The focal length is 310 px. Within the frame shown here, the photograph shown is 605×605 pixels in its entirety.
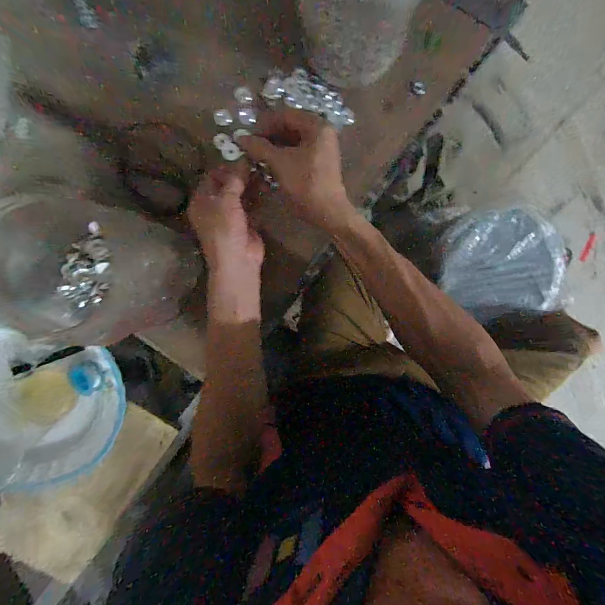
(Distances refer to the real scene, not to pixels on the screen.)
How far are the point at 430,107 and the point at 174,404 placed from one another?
90.5 cm

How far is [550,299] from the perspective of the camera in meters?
0.675

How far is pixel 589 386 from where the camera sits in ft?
3.884

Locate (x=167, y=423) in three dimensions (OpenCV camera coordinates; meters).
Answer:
(-0.197, 0.183, 0.475)

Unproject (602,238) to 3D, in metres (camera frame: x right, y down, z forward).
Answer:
(1.084, -0.225, 1.051)

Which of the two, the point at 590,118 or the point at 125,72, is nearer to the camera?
the point at 125,72

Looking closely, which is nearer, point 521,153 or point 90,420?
point 90,420

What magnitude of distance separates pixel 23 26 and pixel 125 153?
0.164 m

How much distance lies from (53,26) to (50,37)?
0.043ft

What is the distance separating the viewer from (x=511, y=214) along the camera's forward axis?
66.6 centimetres

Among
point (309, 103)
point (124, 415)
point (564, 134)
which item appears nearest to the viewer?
point (309, 103)

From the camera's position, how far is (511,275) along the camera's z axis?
679mm

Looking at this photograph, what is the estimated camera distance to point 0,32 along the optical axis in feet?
1.325

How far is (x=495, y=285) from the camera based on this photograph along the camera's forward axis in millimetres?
688

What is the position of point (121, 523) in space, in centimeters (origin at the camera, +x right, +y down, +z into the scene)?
(-27.2, 33.9, 48.4)

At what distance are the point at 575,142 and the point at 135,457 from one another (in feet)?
5.170

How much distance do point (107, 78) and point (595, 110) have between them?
1.434m

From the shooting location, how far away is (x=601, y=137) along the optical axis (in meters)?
0.983

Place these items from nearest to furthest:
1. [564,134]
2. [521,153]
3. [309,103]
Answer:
[309,103] < [521,153] < [564,134]

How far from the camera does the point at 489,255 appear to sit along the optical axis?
26.87 inches

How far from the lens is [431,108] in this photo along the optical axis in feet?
2.668

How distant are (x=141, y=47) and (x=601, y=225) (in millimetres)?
1399

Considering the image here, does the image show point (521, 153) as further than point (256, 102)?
Yes
